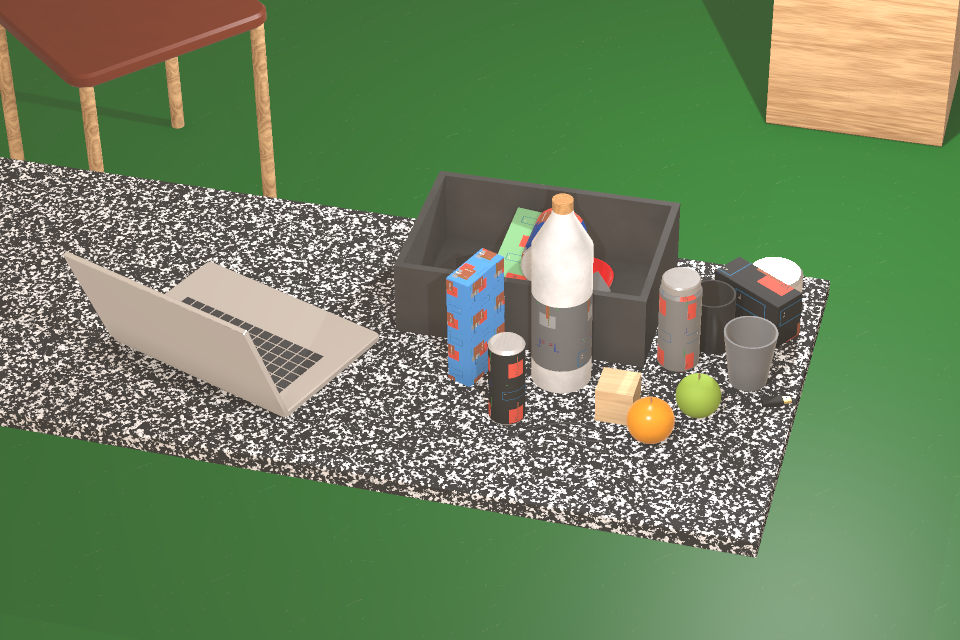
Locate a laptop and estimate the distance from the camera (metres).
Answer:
[222, 348], 3.471 metres

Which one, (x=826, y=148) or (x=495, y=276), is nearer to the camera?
(x=495, y=276)

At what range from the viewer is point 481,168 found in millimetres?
5213

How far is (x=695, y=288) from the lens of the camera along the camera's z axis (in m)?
3.537

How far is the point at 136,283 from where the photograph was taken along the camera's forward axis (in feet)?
11.399

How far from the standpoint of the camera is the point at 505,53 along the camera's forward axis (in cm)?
558.7

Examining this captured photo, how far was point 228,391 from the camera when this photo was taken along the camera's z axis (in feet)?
11.801

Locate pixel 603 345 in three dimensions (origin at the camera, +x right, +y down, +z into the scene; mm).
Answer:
(182, 38, 3630)

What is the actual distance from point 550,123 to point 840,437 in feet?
3.877

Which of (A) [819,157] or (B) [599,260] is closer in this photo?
(B) [599,260]

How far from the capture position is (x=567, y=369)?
356.3 centimetres

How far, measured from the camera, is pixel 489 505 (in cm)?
342.1

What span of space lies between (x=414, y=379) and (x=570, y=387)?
0.756 ft

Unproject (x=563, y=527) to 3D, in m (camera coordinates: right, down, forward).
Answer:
(0.146, 0.362, 4.309)

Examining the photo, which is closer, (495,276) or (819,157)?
(495,276)

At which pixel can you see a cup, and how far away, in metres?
(749, 351), 3.529 metres

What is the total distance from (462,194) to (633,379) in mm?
492

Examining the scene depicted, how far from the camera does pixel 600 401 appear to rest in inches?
138.39

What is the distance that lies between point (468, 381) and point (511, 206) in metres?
0.363
